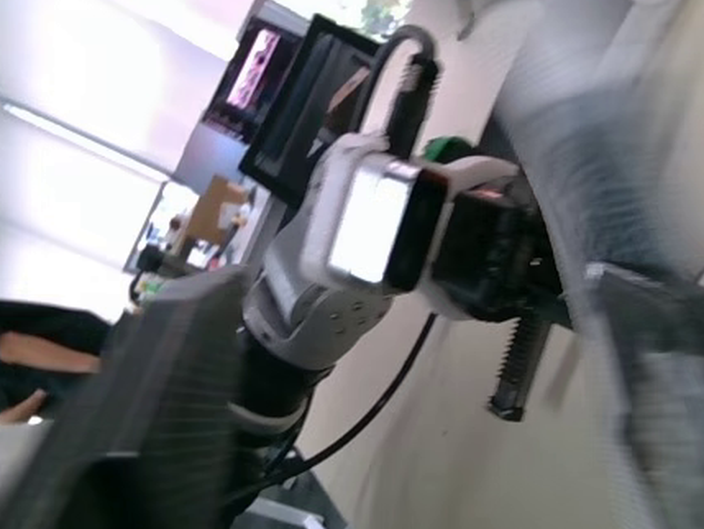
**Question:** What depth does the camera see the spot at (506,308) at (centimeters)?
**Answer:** Around 22.5 centimeters.

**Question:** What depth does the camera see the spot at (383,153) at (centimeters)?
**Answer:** Around 20.1 centimeters.

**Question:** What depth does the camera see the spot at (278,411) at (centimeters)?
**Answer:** Around 34.0 centimeters.

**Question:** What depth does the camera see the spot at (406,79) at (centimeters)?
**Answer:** Around 20.7 centimeters.

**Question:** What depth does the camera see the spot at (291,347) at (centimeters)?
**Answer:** Around 30.8 centimeters.

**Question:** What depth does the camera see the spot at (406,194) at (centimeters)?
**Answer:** Around 19.1 centimeters.

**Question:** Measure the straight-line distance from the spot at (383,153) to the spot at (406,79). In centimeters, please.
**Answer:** approx 2.8 centimeters

